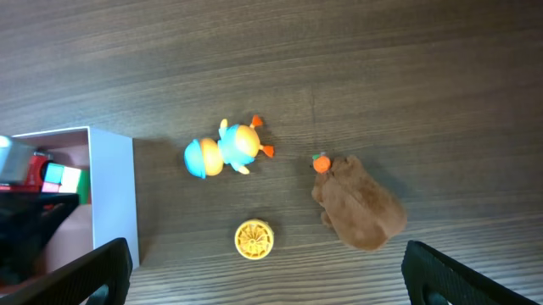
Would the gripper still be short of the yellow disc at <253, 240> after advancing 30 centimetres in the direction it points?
No
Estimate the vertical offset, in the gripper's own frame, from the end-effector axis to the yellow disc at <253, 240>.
Down 18.3 centimetres
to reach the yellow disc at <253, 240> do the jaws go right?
No
